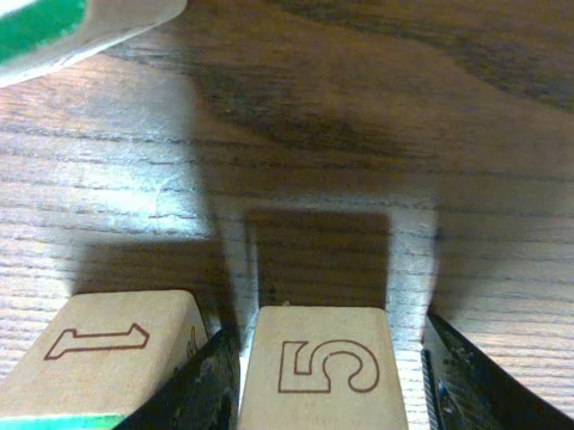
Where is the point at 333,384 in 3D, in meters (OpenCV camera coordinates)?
(0.009, 0.032, 0.072)

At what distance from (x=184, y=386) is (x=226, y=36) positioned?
0.196 feet

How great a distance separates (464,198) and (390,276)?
24 millimetres

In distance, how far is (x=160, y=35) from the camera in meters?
0.06

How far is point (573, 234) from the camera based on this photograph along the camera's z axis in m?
0.08

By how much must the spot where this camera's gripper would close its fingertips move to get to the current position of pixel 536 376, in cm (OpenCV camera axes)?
(6.0, 1.0, 0.5)

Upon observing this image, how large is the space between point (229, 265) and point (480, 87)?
61 mm

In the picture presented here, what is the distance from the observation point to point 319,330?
0.08 m

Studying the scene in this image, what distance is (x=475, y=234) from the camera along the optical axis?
7.9 centimetres

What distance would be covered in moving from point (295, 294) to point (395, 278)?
23 mm

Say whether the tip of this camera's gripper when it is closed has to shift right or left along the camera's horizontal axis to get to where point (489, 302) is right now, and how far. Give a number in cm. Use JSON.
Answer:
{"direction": "right", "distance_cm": 4.0}

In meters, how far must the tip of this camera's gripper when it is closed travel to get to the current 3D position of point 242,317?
0.02

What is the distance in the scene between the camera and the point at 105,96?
0.07 meters

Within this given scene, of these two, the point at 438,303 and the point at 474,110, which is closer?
the point at 474,110

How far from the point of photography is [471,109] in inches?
2.61

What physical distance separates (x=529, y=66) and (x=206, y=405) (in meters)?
0.08

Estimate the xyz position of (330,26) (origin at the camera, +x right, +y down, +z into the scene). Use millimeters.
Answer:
(7, -30, 62)

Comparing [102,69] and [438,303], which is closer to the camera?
[102,69]

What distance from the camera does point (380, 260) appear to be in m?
0.08

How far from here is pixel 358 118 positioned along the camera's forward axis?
69 millimetres

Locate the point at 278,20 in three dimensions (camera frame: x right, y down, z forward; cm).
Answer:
(-0.1, -3.1, 6.2)

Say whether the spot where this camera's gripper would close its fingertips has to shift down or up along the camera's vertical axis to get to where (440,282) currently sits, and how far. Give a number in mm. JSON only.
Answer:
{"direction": "up", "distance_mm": 19}

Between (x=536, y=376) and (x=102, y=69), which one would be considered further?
(x=536, y=376)

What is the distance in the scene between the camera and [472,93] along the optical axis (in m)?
0.07
